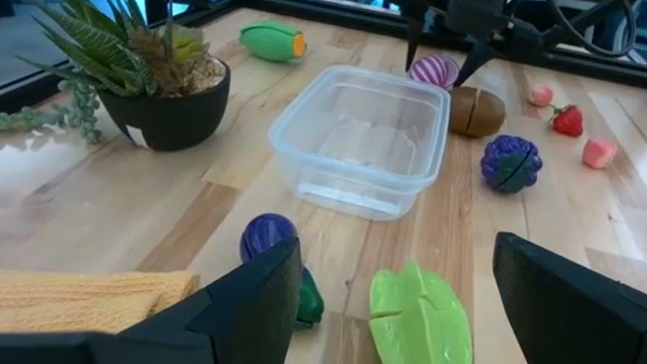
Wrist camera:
(1) Check whether the end effector's approach axis comes within 0.023 m of the tupperware at pixel (360, 141). Answer yes or no.
Solution: No
(2) How far should I advance the hand so its fingertips are level with the tupperware at pixel (360, 141)? Roughly is fine. Reply in plain English.
Solution: 0.29 m along the approach axis.
